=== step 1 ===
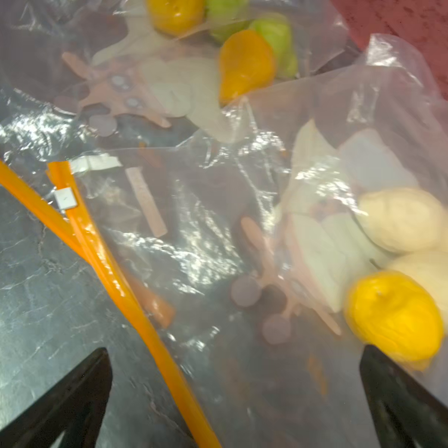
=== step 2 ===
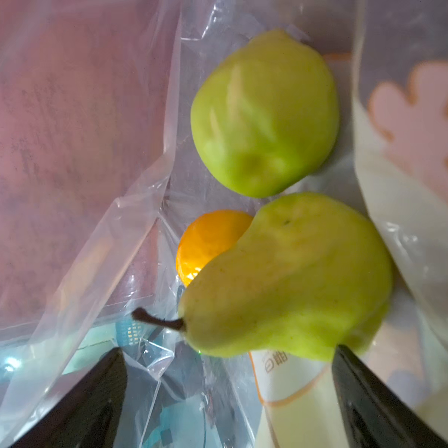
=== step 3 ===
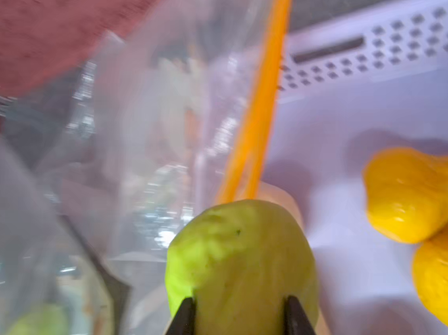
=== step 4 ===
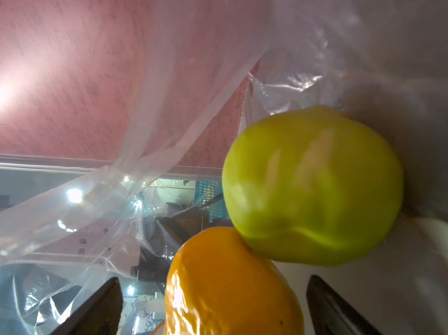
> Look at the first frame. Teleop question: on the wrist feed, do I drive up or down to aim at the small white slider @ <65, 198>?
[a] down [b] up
[b]
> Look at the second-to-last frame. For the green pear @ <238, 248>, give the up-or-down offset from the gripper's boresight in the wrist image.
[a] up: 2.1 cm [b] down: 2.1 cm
[a]
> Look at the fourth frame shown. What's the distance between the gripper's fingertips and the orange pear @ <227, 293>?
1.8 cm
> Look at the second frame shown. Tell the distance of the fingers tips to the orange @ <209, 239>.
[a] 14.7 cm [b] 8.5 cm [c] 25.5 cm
[b]
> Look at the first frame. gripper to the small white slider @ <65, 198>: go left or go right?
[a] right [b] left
[b]
